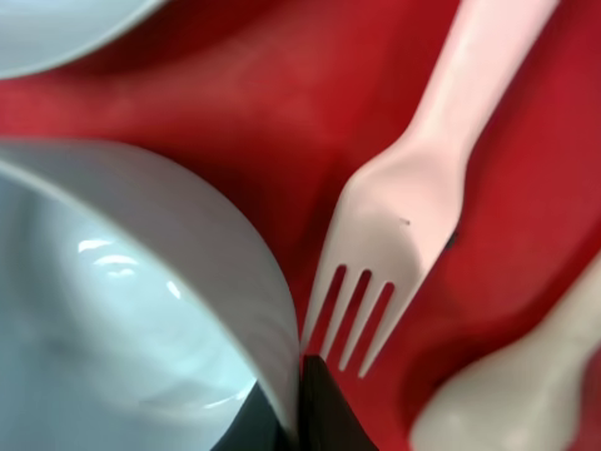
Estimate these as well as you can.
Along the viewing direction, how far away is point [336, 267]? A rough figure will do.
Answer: 10 cm.
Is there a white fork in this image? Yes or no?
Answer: Yes.
